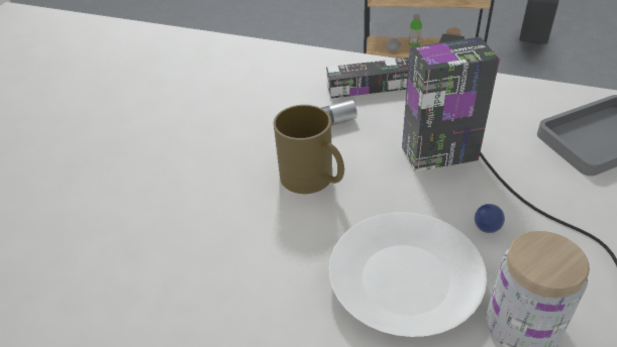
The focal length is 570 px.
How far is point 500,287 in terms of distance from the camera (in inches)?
23.48

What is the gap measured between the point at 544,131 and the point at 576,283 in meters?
0.396

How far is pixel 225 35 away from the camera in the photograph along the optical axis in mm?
1196

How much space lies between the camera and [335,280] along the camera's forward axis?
68.8 cm

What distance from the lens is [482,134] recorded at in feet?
2.737

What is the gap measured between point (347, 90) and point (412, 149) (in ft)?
0.687

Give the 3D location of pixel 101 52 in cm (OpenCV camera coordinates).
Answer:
(-41.8, -24.3, 116.9)

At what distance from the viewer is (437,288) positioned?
693 mm

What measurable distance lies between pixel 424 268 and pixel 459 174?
0.197m

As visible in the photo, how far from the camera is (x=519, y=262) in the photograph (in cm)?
56.8

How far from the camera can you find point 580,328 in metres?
0.646

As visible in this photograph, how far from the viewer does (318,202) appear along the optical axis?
82.1cm

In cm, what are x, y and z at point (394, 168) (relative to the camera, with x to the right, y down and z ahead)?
(13.1, -0.7, 86.6)

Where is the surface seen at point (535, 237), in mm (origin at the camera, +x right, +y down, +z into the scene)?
(240, 68, 591)

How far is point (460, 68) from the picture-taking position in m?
0.746

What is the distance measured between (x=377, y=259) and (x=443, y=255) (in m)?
0.086
